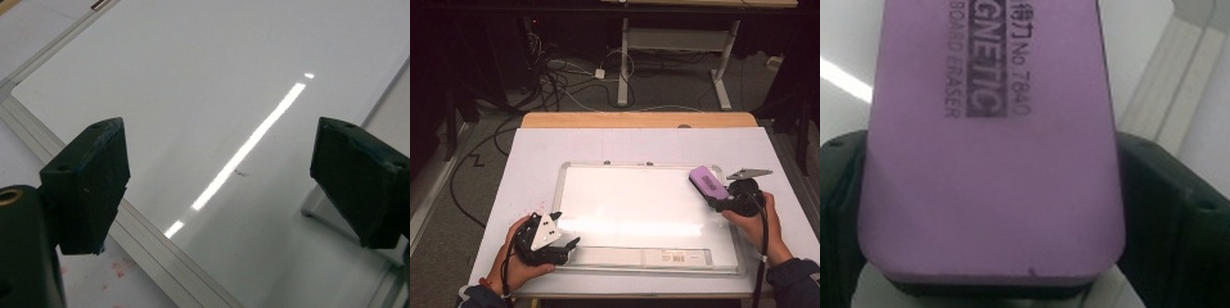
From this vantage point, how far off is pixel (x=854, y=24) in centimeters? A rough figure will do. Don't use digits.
fourteen centimetres
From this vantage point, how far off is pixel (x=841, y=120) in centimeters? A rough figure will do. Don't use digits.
twelve centimetres
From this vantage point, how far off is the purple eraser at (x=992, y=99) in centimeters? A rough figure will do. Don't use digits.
nine centimetres
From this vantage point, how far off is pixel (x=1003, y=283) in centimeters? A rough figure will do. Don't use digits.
eight centimetres
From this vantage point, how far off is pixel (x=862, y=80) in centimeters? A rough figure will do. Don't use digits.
thirteen centimetres
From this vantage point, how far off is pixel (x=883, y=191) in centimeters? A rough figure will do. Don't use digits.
eight centimetres
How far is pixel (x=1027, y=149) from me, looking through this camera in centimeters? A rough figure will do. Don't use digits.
nine centimetres
